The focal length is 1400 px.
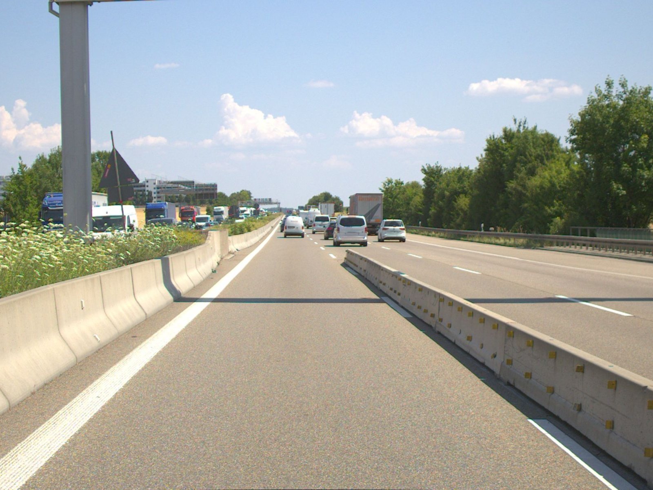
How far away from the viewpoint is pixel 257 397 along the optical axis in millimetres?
12073

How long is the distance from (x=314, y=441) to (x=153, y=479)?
1.64 meters

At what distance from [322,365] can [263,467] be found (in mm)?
6082

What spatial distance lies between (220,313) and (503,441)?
13661 mm

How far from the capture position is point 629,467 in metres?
8.69

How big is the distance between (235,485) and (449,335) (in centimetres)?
1110

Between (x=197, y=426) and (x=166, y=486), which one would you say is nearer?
(x=166, y=486)

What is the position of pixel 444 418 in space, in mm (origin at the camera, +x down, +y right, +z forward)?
(1343, 920, 10938)

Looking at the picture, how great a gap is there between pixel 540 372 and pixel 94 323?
19.5 ft

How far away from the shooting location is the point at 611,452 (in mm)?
9156

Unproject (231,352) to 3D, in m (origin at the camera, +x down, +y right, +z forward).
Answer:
(1.23, -1.10, 16.11)

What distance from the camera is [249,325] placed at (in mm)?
20101

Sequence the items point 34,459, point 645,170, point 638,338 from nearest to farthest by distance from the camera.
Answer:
point 34,459
point 638,338
point 645,170

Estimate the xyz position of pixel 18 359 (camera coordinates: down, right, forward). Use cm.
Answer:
(97, -260, 1180)

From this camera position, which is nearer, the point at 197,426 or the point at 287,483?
the point at 287,483

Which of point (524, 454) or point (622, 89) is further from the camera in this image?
point (622, 89)

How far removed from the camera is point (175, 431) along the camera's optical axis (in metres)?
10.2

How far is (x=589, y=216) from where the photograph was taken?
261ft

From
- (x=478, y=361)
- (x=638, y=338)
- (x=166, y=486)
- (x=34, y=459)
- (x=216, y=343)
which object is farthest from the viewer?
(x=638, y=338)

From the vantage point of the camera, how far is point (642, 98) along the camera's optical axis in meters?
74.3

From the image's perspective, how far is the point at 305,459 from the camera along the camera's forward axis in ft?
29.7

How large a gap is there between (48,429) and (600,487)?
410 centimetres

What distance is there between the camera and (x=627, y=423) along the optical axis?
8991 millimetres
